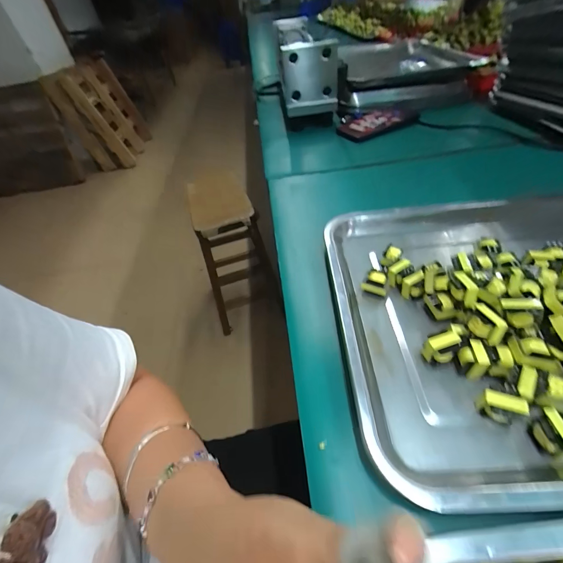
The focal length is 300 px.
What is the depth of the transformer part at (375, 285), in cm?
29.4
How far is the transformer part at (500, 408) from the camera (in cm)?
20.5
